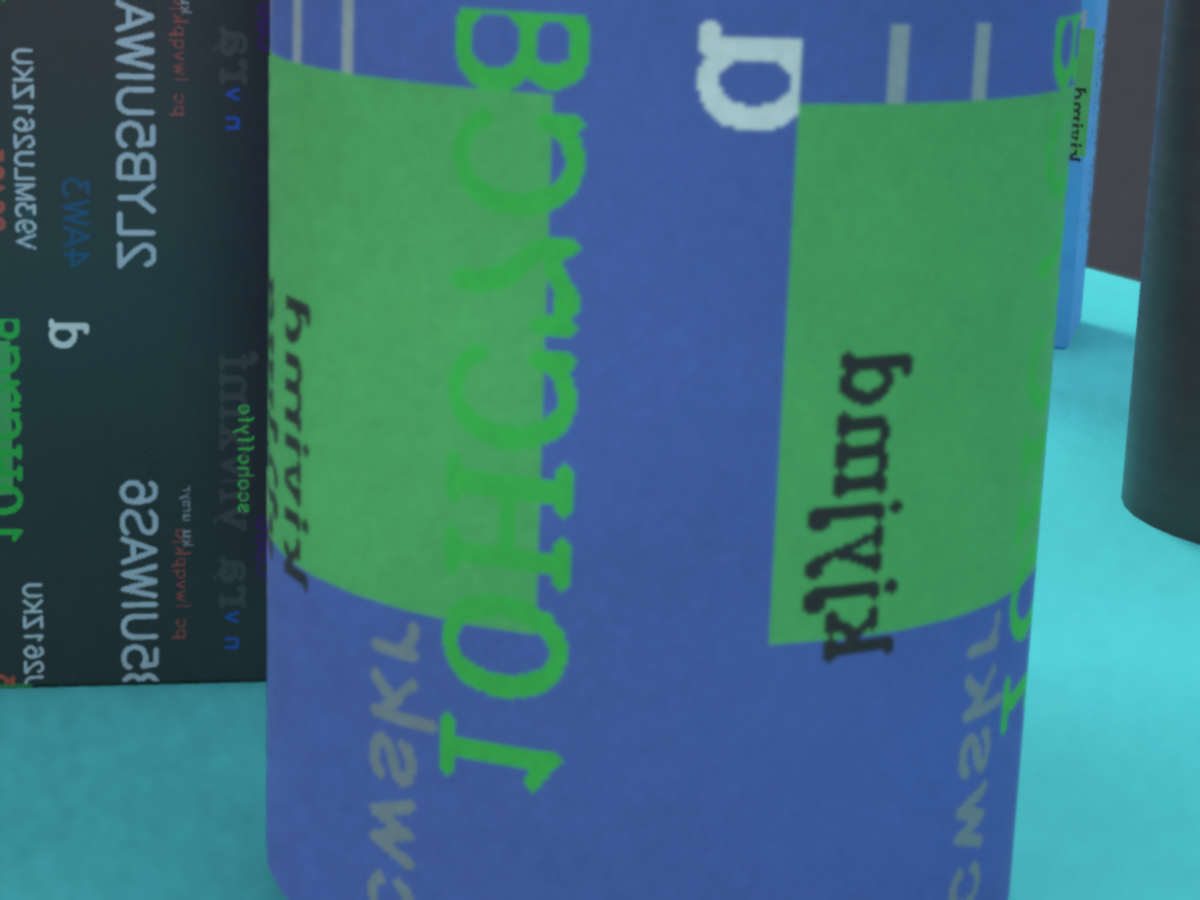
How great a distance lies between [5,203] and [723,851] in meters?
0.13

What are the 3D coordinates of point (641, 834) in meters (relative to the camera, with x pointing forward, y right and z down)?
(0.210, 0.003, 0.032)

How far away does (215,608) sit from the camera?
306 mm

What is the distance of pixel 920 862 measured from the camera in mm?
220

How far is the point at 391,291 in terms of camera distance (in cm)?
20.8

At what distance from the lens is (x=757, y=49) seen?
0.640 feet

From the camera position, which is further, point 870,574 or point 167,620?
point 167,620

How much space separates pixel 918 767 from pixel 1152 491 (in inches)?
7.45

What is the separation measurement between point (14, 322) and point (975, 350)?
130 millimetres

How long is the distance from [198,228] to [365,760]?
0.10m

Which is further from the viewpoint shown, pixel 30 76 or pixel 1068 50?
pixel 30 76

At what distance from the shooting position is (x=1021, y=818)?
27.6 centimetres

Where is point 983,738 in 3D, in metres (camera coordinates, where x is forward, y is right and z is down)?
(0.224, 0.034, 0.026)

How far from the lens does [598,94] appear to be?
0.20m

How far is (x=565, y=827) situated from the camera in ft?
0.69

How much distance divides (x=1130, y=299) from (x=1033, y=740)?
1.029ft

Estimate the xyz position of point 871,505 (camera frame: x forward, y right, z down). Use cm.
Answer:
(20.8, 2.3, 0.5)

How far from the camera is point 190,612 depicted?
1.002 feet

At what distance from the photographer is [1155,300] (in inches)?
15.49

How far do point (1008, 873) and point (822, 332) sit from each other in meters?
0.07
